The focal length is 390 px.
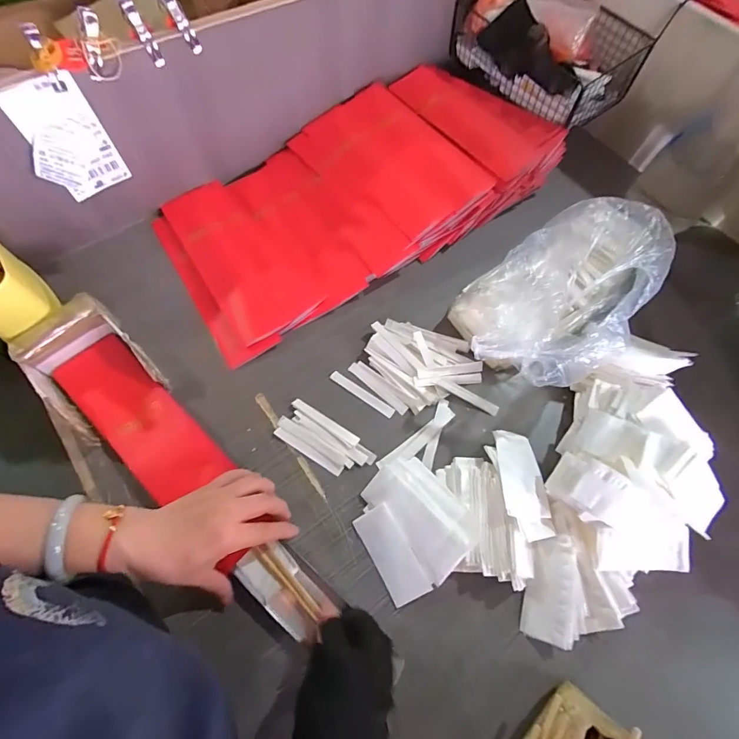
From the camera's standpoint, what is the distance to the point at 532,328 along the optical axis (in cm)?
44.3

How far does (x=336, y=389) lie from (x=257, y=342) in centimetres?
11.8

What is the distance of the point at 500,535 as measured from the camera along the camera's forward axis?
1.314 feet

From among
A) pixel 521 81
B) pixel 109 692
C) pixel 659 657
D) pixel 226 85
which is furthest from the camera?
pixel 521 81

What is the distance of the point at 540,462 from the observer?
0.469 m

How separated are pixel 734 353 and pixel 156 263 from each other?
2.772ft

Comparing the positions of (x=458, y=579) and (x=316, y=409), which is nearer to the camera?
(x=458, y=579)

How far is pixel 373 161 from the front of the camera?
56.1 cm

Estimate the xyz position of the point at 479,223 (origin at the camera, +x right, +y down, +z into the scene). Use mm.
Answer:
(169, -224, 598)

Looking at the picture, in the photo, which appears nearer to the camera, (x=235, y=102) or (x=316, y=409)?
(x=316, y=409)

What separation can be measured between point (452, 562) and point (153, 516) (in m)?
0.284

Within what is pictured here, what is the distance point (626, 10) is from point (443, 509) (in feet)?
2.617

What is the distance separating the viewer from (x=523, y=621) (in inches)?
15.87

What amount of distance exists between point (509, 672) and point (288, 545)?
0.834 feet

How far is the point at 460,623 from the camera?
40.0 cm

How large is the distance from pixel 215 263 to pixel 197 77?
0.742 feet

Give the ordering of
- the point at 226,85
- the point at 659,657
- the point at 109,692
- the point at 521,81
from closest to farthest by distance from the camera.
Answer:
the point at 109,692 < the point at 659,657 < the point at 226,85 < the point at 521,81

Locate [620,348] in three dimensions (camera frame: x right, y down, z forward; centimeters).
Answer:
(25.7, -2.1, 39.9)

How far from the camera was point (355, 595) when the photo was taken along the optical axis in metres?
0.404

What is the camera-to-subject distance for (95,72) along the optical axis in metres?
0.421

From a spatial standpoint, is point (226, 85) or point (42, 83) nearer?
point (42, 83)

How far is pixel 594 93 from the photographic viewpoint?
57.0 centimetres

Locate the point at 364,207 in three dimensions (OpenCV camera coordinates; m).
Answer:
(-0.007, -0.230, 0.556)
